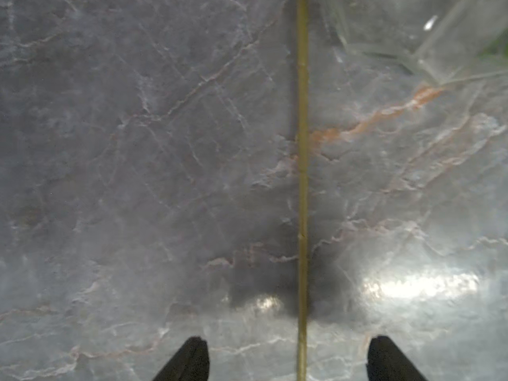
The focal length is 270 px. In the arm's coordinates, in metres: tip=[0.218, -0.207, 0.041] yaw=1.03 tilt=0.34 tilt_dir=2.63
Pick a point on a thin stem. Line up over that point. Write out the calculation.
Thin stem: pixel (302, 170)
Going straight down, the gripper lands at: (283, 308)
Error right in the picture ≈ 0.008 m
Error up in the picture ≈ 0.058 m
Picture right, in the arm's axes = (cos(yaw), sin(yaw)) = (cos(1.03), sin(1.03)) = (0.515, 0.857)
Picture up, in the arm's axes = (-sin(yaw), cos(yaw)) = (-0.857, 0.515)
Move = error right × picture right + error up × picture up = 0.008 × (0.515, 0.857) + 0.058 × (-0.857, 0.515) = (-0.046, 0.037) m
New position = tip + move = (0.218, -0.207) + (-0.046, 0.037) = (0.172, -0.170) m
Length of the move = √((-0.046)² + 0.037²) = 0.059 m
Lined up to begin with (within 0.02 m)? 0.059 ≥ 0.02, so no
